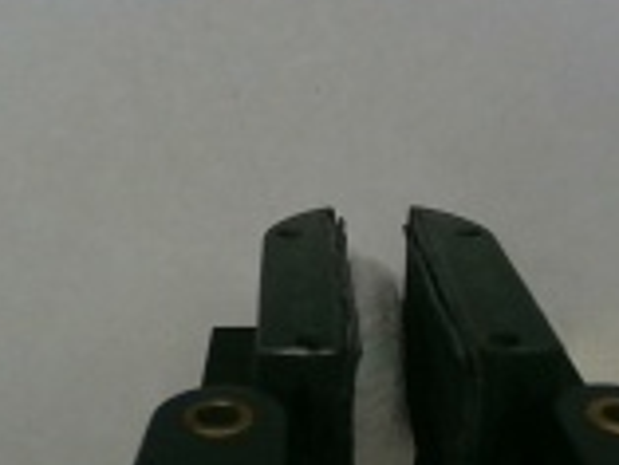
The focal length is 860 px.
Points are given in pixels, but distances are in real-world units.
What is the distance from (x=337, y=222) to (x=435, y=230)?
12 mm

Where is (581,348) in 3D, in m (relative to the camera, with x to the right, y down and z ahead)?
(0.041, 0.018, 0.131)

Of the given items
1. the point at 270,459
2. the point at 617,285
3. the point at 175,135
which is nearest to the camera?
the point at 270,459

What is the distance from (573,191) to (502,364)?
84mm

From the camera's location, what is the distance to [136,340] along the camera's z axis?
137 mm

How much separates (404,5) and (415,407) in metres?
0.104

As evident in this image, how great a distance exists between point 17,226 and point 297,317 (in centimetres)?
8.7

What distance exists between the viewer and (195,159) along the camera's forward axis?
157mm

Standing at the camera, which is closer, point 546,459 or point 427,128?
point 546,459

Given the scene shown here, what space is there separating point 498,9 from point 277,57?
4.6 centimetres

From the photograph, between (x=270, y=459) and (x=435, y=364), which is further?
(x=435, y=364)

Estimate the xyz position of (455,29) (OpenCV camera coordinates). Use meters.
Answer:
(0.029, -0.041, 0.172)

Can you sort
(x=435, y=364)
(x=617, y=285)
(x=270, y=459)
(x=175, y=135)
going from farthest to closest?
(x=175, y=135) → (x=617, y=285) → (x=435, y=364) → (x=270, y=459)

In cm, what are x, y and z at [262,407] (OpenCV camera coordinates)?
(-0.4, 1.4, 6.9)

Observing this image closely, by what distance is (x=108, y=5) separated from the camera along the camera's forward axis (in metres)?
0.180

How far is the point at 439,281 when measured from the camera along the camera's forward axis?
0.285ft

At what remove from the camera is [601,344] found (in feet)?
0.431

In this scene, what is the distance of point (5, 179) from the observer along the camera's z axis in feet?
0.512

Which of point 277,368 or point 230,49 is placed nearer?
point 277,368

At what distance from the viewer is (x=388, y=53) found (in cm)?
16.9

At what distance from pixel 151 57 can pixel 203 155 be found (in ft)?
0.092

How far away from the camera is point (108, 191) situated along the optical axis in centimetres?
15.4

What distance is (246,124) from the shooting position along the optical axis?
16.1cm
